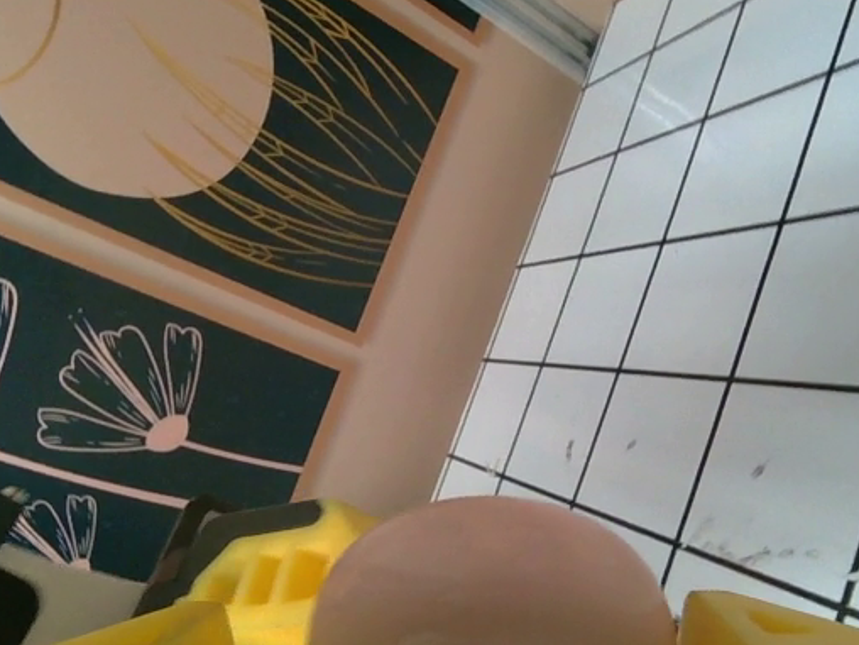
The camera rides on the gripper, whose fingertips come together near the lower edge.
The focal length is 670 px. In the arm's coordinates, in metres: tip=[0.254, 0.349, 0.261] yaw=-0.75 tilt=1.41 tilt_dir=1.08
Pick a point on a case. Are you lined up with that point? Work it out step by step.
Case: pixel (489, 644)
Going straight down, the gripper lands at: (452, 634)
Offset right in the picture ≈ 0.015 m
Offset up in the picture ≈ -0.008 m
Picture right, in the arm's axes = (cos(yaw), sin(yaw)) = (cos(-0.75), sin(-0.75)) = (0.732, -0.682)
Picture up, in the arm's axes = (-sin(yaw), cos(yaw)) = (0.682, 0.732)
Move = offset right · picture right + offset up · picture up = 0.015 · (0.732, -0.682) + (-0.008) · (0.682, 0.732) = (0.006, -0.016) m
Target = tip + move = (0.254, 0.349) + (0.006, -0.016) = (0.260, 0.333) m
Distance to move = √(0.006² + (-0.016)²) = 0.017 m
Lined up (within 0.02 m)? 0.017 < 0.02, so yes
